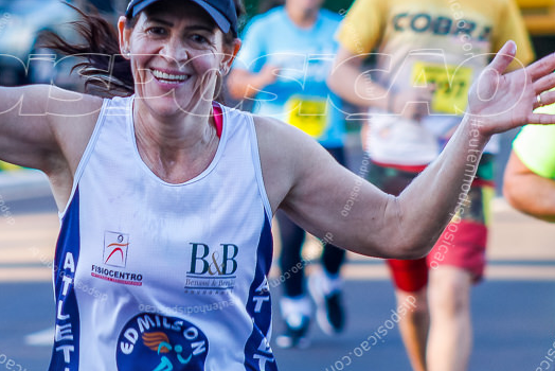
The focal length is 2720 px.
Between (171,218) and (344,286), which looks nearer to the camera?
(171,218)

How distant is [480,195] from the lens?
10494mm

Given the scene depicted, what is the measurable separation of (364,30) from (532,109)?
18.2 feet

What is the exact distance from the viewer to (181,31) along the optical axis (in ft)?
18.8

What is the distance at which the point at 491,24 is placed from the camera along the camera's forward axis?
1085 cm

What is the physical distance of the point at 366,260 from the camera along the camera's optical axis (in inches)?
745

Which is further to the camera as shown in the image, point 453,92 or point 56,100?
point 453,92

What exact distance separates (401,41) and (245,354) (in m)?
5.25

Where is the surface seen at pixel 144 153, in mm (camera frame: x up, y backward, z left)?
(69, -5779, 283)

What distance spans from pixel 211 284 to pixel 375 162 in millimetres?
5615

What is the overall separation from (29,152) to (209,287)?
537 millimetres

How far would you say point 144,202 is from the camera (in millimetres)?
5649

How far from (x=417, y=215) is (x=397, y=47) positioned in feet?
17.0

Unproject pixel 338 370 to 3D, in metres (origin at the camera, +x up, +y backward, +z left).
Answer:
(-0.89, -13.09, -0.29)

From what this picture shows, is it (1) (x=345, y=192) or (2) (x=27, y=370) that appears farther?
(2) (x=27, y=370)

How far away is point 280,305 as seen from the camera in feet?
48.7

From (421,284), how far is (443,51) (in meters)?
0.97

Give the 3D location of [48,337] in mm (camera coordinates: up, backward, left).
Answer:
(-784, -13998, 1183)

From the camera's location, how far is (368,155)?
452 inches

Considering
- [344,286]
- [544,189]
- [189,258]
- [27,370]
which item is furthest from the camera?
[344,286]

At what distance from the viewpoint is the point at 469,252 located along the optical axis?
34.0 feet

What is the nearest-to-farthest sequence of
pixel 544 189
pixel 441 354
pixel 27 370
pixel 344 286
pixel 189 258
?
pixel 189 258, pixel 544 189, pixel 441 354, pixel 27 370, pixel 344 286

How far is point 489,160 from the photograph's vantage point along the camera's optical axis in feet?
35.5
